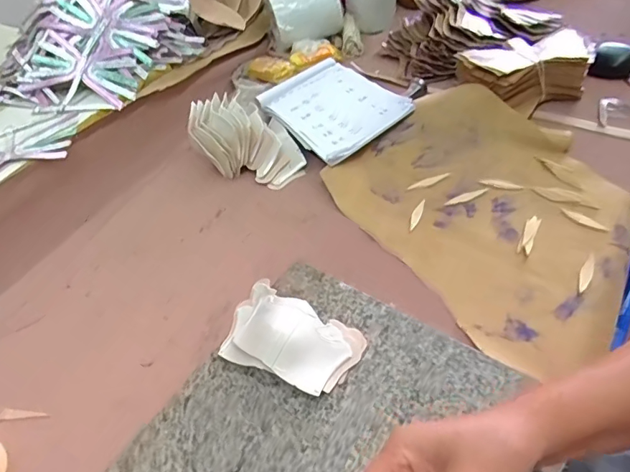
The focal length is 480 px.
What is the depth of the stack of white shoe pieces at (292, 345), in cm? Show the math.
Opposite edges: (234, 310), (347, 373)
Real size: about 11.6 cm
Size in pixels = sqrt((347 - 234)^2 + (373 - 310)^2) = 129 px
Depth = focal length * real size / size in pixels = 480 * 11.6 / 129 = 43.2 cm
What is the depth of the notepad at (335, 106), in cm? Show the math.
Opposite edges: (257, 97), (413, 110)
Real size: about 22.1 cm
Size in pixels = sqrt((413 - 257)^2 + (110 - 97)^2) = 157 px
Depth = focal length * real size / size in pixels = 480 * 22.1 / 157 = 67.6 cm
